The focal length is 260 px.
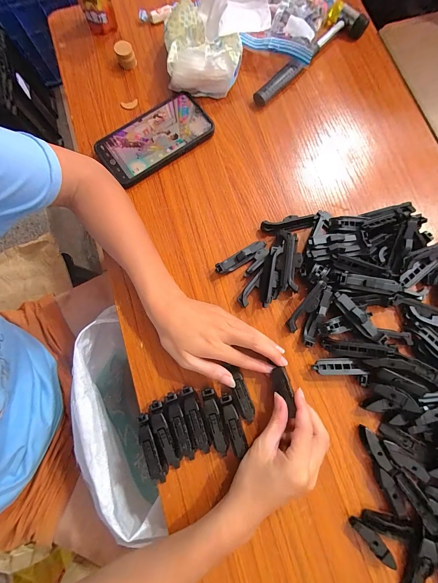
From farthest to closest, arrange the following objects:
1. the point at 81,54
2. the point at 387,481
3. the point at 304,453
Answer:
the point at 81,54
the point at 387,481
the point at 304,453

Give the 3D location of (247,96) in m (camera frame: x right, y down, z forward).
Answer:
(0.044, -0.296, 0.395)

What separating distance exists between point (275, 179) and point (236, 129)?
0.330 feet

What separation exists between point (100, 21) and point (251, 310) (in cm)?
51.8

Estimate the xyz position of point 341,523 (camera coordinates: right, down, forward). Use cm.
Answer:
(13.5, 25.5, 28.3)

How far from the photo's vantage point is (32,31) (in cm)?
103.4

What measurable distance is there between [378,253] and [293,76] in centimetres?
30.5

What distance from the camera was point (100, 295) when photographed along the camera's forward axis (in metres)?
0.486

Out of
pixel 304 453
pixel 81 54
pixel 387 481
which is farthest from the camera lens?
pixel 81 54

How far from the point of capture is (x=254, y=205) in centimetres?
36.2

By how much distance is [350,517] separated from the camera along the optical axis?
0.284m

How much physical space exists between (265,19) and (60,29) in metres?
0.347

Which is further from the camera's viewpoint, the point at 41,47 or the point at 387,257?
the point at 41,47

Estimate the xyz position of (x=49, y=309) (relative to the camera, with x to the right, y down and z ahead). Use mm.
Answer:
(-326, 35, 505)

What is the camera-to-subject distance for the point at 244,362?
0.962 ft

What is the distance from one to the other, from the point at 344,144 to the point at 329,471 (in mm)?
432

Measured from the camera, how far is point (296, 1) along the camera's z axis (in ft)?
1.267

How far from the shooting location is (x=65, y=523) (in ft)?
1.411

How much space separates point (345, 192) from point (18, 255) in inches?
29.37

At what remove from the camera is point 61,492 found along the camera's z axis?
0.440 m

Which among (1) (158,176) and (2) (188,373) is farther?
(1) (158,176)

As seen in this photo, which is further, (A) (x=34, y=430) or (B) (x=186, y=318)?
(A) (x=34, y=430)

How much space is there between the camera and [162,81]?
0.406 m
